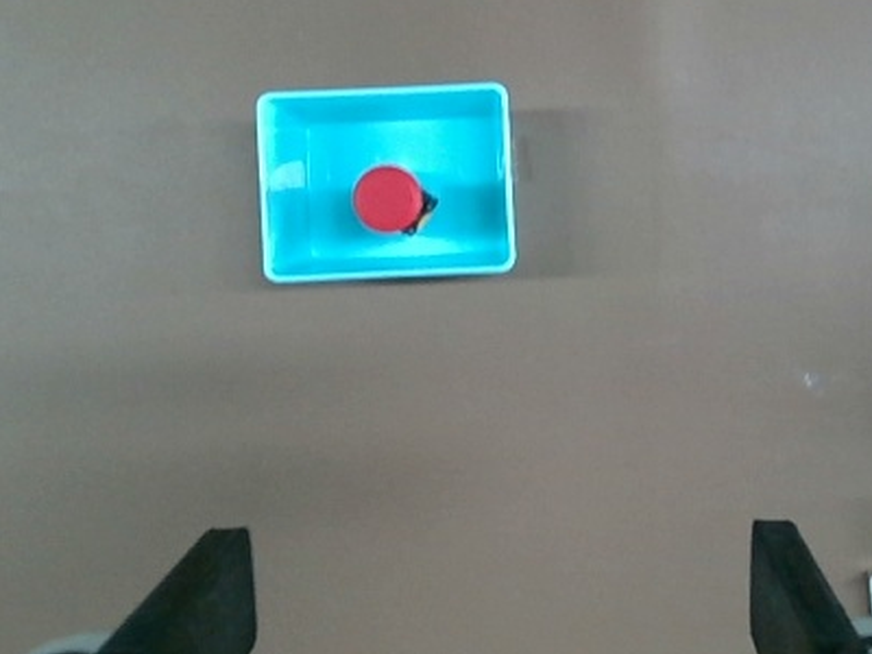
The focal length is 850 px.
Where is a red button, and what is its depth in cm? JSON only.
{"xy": [386, 199], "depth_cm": 48.0}
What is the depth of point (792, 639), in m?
0.122
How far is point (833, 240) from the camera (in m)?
0.565
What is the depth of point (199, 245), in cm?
55.2
